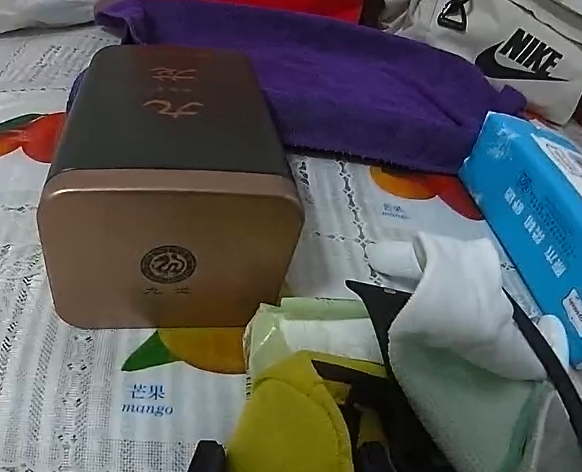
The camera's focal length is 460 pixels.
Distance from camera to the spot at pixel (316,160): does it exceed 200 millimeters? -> yes
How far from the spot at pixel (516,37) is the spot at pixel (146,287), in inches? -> Around 19.8 inches, point to point.
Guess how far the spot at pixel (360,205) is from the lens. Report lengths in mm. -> About 250 millimeters from the camera.
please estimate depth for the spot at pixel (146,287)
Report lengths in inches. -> Maybe 5.7 inches.
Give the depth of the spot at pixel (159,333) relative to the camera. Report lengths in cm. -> Somewhere near 15.8 centimeters.
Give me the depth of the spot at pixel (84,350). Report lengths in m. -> Roughly 0.145 meters.
